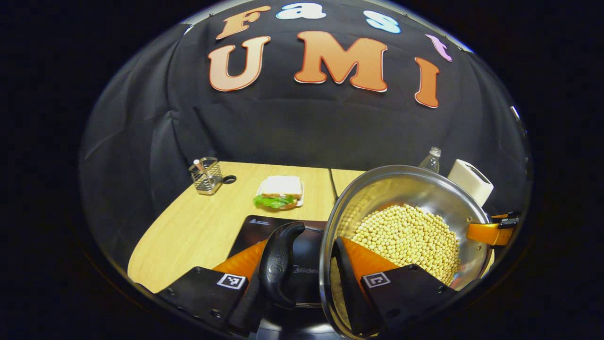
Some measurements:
**Say which is nearer to the lens: pixel x=426, y=182 or pixel x=352, y=113.**
Pixel x=426, y=182

**Say which is nearer to the lens: pixel x=397, y=170 or pixel x=174, y=145.**
Pixel x=397, y=170

**Say which is nearer to the lens: pixel x=268, y=83 or pixel x=186, y=187.**
Pixel x=268, y=83

**Please give distance of pixel x=412, y=180 from pixel x=352, y=113. Measure in centimeters.**
42.4 cm

**What's the camera depth reading for pixel x=412, y=180, in centimeters?**
19.4 cm

**In three-dimensional space, how far apart are pixel x=186, y=187 and pixel x=174, y=145, in centimeters?**
27.9 cm

**Estimate the real-world distance between pixel x=397, y=170 and pixel x=426, y=182. Measure in centimeters.**
7.5 cm

